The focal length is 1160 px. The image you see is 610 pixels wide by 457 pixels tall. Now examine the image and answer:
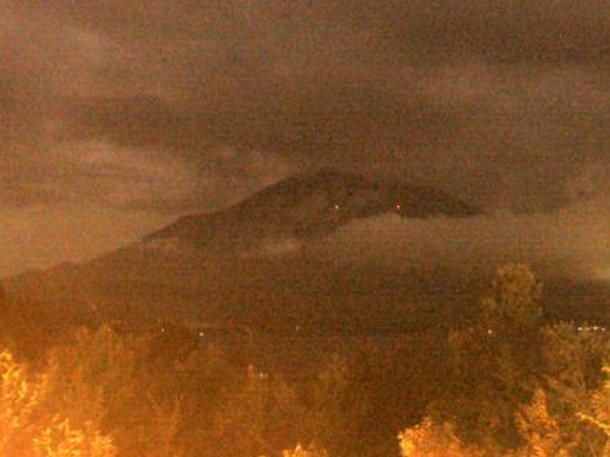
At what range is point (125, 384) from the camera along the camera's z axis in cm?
3277

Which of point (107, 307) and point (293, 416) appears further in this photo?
point (107, 307)

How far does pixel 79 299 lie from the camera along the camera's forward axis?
57493 mm

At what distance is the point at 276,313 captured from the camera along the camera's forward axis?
69744mm

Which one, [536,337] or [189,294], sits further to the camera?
[189,294]

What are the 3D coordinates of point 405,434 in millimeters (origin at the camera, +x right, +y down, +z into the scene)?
(1059, 2185, 12270)

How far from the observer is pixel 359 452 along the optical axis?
28.9 metres

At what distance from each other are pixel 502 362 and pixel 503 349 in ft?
1.12

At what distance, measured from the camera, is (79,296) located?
5942 centimetres

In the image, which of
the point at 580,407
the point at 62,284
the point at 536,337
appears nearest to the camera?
the point at 580,407

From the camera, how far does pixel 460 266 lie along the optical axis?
56.9 meters

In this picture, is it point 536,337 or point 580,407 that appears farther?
point 536,337

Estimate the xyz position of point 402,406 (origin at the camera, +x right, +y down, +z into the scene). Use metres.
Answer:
(2.30, 4.21, 27.44)

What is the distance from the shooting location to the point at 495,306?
22.2m

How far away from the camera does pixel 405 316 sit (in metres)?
49.4

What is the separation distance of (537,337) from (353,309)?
4664 cm

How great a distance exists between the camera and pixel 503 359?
21387 millimetres

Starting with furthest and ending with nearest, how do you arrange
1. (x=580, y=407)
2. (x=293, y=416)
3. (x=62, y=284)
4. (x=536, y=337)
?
1. (x=62, y=284)
2. (x=293, y=416)
3. (x=536, y=337)
4. (x=580, y=407)

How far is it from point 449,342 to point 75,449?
39.6ft

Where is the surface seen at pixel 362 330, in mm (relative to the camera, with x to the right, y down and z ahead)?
(2578, 4603, 52226)

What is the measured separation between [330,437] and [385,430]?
2140 mm

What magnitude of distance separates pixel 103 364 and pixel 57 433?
19.3m

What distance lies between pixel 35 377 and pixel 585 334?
9048mm
